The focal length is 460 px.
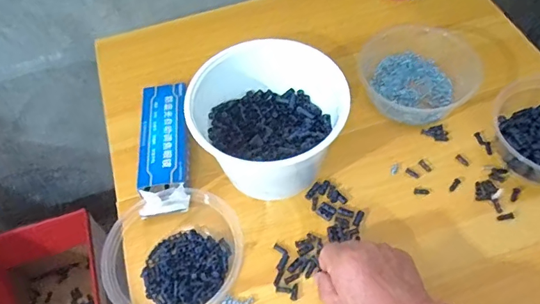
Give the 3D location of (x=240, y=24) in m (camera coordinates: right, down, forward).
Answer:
(-0.045, -0.191, 0.688)

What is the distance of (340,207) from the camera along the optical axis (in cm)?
51.5

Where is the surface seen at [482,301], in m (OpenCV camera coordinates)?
(0.216, 0.152, 0.465)

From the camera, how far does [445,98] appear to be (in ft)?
1.899

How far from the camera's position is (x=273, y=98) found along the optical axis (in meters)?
0.556

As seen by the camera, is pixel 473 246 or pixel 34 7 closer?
pixel 473 246

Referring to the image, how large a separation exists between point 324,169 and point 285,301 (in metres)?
0.156

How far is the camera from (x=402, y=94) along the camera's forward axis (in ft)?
1.928

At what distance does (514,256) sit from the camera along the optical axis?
1.583 feet

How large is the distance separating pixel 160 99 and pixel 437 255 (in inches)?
14.81

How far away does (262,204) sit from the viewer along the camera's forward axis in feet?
1.738

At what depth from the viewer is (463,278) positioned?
1.564 ft

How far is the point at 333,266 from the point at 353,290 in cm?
3.1

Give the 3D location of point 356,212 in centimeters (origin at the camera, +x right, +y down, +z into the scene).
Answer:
(9.6, 6.7, 51.0)

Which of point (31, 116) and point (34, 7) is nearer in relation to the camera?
point (34, 7)

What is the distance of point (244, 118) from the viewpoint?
1.782 feet

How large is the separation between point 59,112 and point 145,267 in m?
0.441

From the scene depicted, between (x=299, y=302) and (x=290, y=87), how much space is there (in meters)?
0.245

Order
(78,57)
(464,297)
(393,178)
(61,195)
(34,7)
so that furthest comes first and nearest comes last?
(61,195)
(78,57)
(34,7)
(393,178)
(464,297)

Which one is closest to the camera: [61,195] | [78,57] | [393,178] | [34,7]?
[393,178]

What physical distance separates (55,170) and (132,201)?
0.444m

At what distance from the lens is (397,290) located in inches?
15.36

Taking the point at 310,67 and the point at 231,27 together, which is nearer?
the point at 310,67
